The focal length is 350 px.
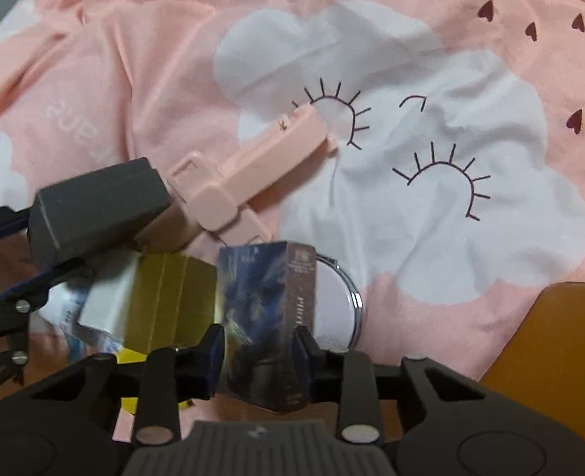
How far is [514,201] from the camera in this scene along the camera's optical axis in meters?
0.162

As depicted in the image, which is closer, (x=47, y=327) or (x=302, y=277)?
(x=302, y=277)

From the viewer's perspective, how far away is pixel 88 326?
0.620 ft

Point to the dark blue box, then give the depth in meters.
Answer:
(265,315), 0.168 meters

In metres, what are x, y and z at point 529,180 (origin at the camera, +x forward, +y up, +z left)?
(0.159, 0.032, -0.131)

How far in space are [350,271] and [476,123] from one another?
4.47 inches

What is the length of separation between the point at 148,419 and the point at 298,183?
173 millimetres

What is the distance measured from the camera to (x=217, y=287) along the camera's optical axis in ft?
0.632

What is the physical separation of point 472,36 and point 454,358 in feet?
0.601

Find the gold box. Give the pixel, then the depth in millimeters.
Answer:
[171, 301], 180 millimeters

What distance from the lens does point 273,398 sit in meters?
0.146

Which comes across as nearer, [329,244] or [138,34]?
[329,244]

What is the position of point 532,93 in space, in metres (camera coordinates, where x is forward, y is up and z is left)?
(0.156, 0.084, -0.141)

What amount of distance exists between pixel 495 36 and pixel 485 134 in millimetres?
66

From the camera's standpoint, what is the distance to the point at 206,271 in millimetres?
190

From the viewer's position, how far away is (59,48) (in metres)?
0.235

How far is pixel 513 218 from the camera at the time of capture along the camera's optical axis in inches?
6.36

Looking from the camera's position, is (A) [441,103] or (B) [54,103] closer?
(A) [441,103]

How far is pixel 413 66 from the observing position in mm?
185
